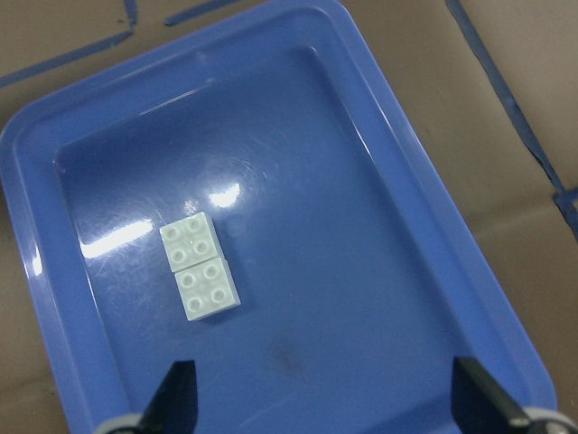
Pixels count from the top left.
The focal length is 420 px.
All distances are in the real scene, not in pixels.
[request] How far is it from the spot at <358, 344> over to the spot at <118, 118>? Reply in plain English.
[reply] Close to 239mm.
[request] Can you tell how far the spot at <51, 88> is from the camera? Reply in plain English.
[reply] 337mm or so.
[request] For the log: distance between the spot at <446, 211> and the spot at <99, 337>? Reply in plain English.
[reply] Roughly 239mm.
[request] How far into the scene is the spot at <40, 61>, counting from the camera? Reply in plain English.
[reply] Depth: 344mm.
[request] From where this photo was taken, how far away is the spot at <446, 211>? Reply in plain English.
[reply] It's about 252mm away.
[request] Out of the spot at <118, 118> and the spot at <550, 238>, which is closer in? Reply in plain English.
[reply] That's the spot at <550, 238>.
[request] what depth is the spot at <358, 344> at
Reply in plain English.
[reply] About 270mm.
